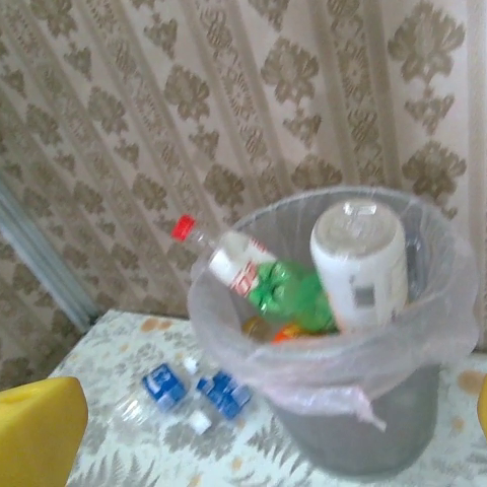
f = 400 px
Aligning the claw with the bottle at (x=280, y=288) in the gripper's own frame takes 3 mm to the right and 120 mm down.
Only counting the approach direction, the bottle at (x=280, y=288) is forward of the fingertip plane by 243 mm.
